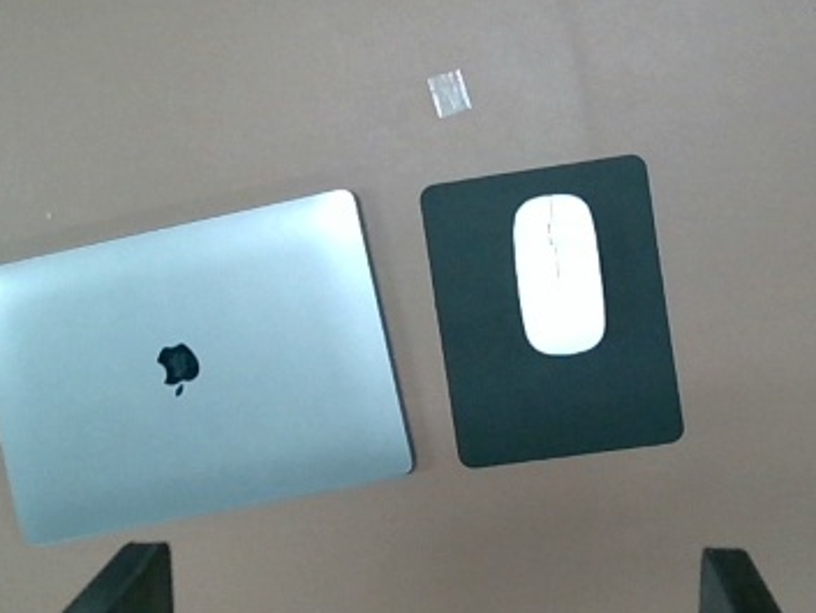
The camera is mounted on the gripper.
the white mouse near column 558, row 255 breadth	57 millimeters.
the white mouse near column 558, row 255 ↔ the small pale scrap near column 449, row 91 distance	140 millimeters.
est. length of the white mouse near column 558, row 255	115 millimeters.
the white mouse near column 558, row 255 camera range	638 millimeters.
